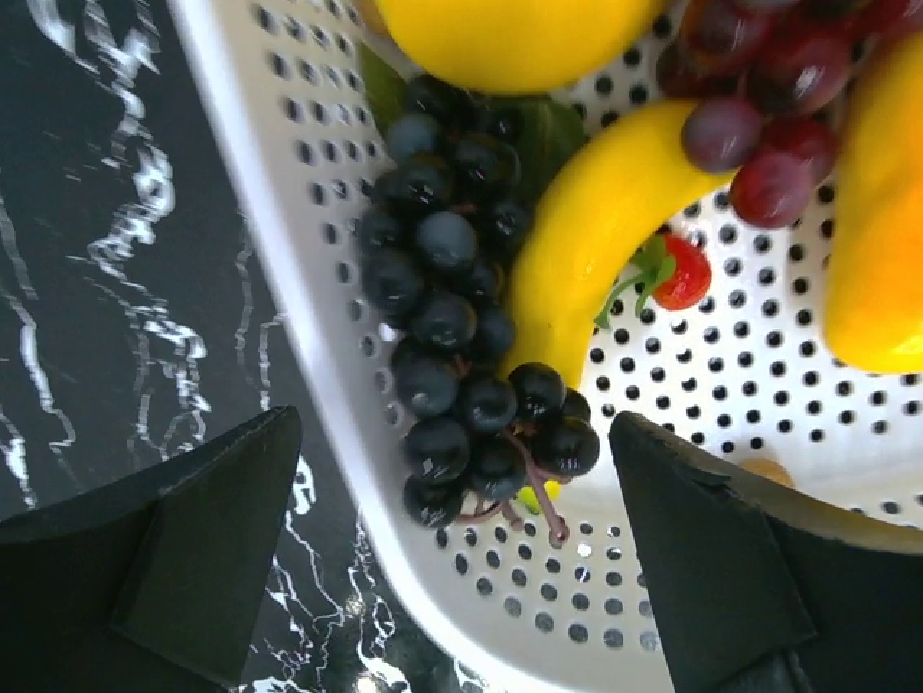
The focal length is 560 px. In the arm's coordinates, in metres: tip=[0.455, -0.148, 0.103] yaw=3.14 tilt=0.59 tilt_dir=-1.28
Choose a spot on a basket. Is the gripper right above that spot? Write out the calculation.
Basket: at (736, 371)
Where the gripper would land: (456, 424)
Gap right in the image ≈ 0.091 m
Gap up in the image ≈ -0.006 m (measured in the arm's xy plane; from this camera angle, the point appears above the landing spot)
Image right, in the arm's axes = (cos(yaw), sin(yaw)) = (cos(3.14), sin(3.14)) = (-1.000, 0.002)
Image up, in the arm's axes = (-sin(yaw), cos(yaw)) = (-0.002, -1.000)
Move = gap right · image right + gap up · image up = 0.091 · (-1.000, 0.002) + (-0.006) · (-0.002, -1.000) = (-0.091, 0.006) m
Goal = tip + move = (0.455, -0.148) + (-0.091, 0.006) = (0.364, -0.142) m
Length of the move = √((-0.091)² + 0.006²) = 0.091 m
Lined up (within 0.02 m)? 0.091 ≥ 0.02, so no
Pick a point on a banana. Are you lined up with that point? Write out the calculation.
Banana: at (632, 176)
Where the gripper would land: (456, 424)
Gap right in the image ≈ 0.043 m
Gap up in the image ≈ 0.063 m
Image right, in the arm's axes = (cos(yaw), sin(yaw)) = (cos(3.14), sin(3.14)) = (-1.000, 0.002)
Image up, in the arm's axes = (-sin(yaw), cos(yaw)) = (-0.002, -1.000)
Move = gap right · image right + gap up · image up = 0.043 · (-1.000, 0.002) + 0.063 · (-0.002, -1.000) = (-0.043, -0.063) m
Goal = tip + move = (0.455, -0.148) + (-0.043, -0.063) = (0.412, -0.211) m
Length of the move = √((-0.043)² + (-0.063)²) = 0.076 m
Lined up (within 0.02 m)? 0.076 ≥ 0.02, so no
